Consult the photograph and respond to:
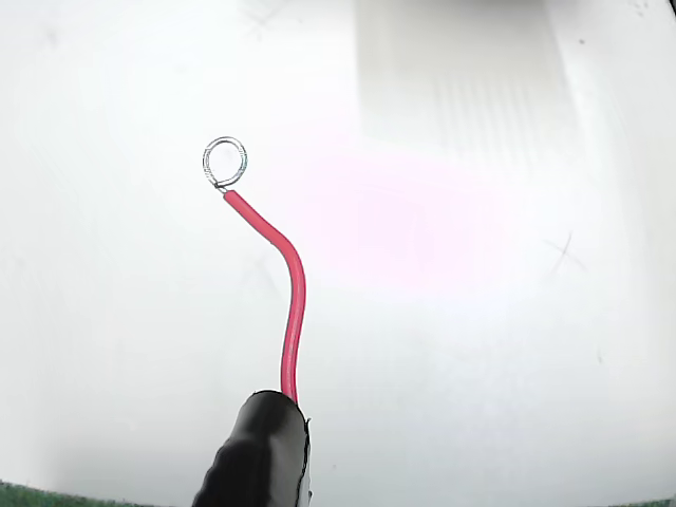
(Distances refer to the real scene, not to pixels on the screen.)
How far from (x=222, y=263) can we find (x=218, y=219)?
0.018 meters

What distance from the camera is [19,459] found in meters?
0.225

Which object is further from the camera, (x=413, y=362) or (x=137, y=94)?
(x=137, y=94)

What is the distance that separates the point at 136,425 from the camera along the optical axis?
0.761 feet

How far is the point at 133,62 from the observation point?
298 millimetres

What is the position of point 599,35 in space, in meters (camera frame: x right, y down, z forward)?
(0.111, -0.102, 0.304)

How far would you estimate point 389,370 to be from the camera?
0.241 metres

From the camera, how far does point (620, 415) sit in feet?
0.762

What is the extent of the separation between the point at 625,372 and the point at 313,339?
111mm

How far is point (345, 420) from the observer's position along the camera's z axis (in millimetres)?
234

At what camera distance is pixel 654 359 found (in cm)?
24.0

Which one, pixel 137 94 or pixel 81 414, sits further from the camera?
pixel 137 94

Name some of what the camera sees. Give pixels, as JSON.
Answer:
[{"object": "silver ring terminal", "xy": [224, 161]}, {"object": "red wire", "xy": [297, 307]}, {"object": "black sleeve", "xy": [259, 454]}]

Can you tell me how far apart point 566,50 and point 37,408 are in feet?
0.863

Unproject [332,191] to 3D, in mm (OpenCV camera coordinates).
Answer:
(-10, -24, 269)

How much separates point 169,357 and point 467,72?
16.5 cm

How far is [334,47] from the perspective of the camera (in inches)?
11.76
